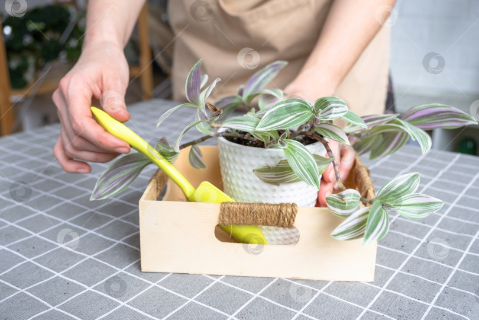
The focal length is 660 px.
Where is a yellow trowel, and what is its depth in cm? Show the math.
Position in the image: (178, 178)
Endpoints: (90, 108), (265, 243)
Span in the image = √((265 − 90)² + (243 − 108)²) = 221 px
Physical span ≈ 25.1 cm
Distance = focal length × physical span / span in the image = 660 × 25.1 / 221 = 75.0 cm
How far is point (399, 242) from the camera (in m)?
0.805
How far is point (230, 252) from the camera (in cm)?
71.9
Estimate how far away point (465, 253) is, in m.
0.781
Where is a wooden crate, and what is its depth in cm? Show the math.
Position in the image: (212, 255)
Endpoints: (139, 219), (374, 258)
Span in the image = √((374 − 139)² + (258 − 219)²) = 238 px
Physical span ≈ 25.6 cm
Distance = focal length × physical span / span in the image = 660 × 25.6 / 238 = 71.0 cm
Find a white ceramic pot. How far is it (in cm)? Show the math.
Position in the image: (262, 190)
Endpoints: (217, 139), (298, 233)
Span in the image = √((298 − 217)² + (233 − 139)²) = 124 px
Physical span ≈ 13.7 cm
Distance = focal length × physical span / span in the image = 660 × 13.7 / 124 = 72.9 cm
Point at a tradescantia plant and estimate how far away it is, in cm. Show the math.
Position in the image: (292, 140)
Endpoints: (159, 125), (475, 122)
Span in the image = √((475 − 159)² + (125 − 122)²) = 316 px
Physical span ≈ 34.4 cm
Distance = focal length × physical span / span in the image = 660 × 34.4 / 316 = 71.8 cm
